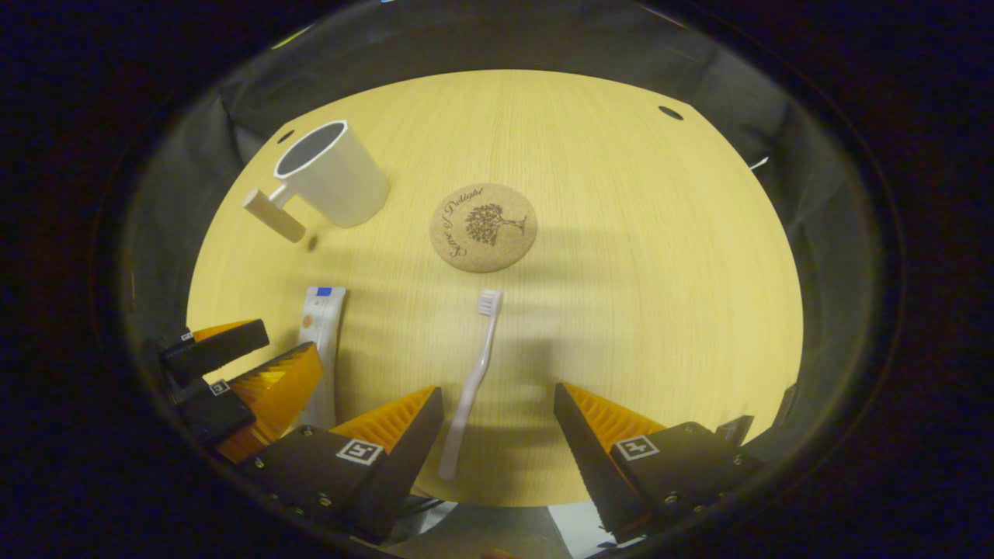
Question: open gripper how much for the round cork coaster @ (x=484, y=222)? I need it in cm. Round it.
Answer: 9

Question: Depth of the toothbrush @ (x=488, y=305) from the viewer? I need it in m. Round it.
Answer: 0.18

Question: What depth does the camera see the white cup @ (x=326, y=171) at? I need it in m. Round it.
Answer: 0.14

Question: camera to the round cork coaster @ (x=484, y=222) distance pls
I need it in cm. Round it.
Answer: 20

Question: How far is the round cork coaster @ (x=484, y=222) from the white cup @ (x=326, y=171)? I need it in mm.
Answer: 143

